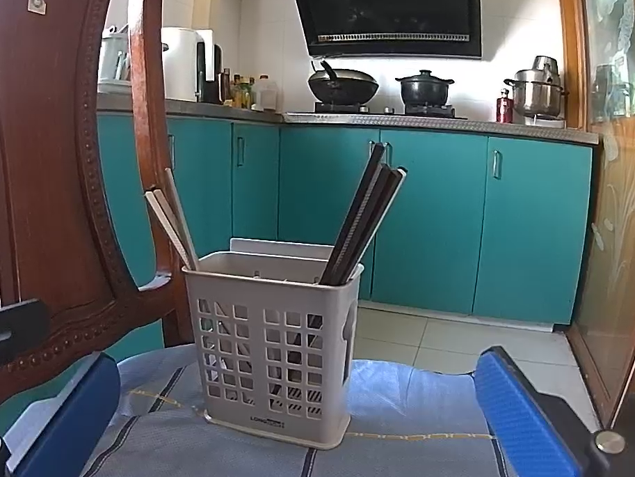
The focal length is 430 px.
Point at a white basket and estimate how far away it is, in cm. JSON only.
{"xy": [272, 334], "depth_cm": 34.0}
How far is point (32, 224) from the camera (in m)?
0.332
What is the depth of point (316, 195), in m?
1.754
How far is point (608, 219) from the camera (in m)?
1.186
